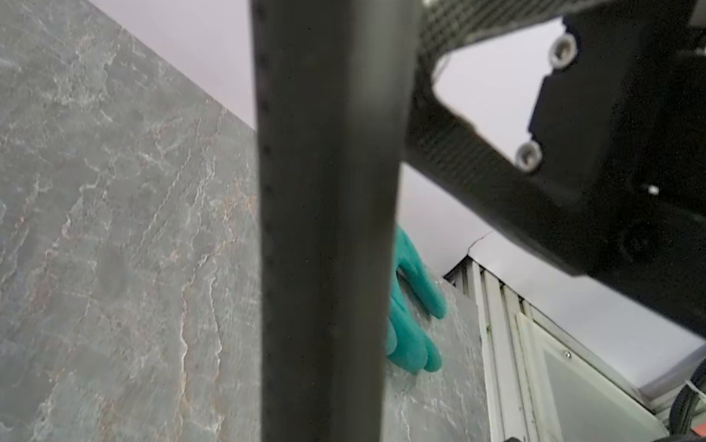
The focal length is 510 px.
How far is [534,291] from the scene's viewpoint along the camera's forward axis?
0.613 m

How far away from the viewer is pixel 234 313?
313 mm

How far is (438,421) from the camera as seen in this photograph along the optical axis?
37.3 cm

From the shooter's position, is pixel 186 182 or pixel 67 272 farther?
pixel 186 182

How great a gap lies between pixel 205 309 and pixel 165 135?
0.151 m

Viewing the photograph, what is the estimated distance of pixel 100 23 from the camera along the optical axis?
1.392 feet

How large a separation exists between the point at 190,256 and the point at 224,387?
86 millimetres

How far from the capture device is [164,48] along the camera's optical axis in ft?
1.519

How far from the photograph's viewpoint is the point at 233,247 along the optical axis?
35.1 cm

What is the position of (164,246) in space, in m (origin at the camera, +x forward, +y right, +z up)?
(0.309, -0.120, -0.015)

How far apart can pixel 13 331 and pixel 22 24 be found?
247mm

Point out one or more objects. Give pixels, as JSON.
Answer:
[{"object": "handle", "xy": [324, 175]}]

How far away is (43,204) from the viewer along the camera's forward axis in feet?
0.890

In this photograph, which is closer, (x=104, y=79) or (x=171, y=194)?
(x=171, y=194)

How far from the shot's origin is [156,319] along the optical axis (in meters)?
0.272

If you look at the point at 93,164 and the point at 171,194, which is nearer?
the point at 93,164

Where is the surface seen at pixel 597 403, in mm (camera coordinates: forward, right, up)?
(557, 250, -178)

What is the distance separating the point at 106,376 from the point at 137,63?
0.280 meters
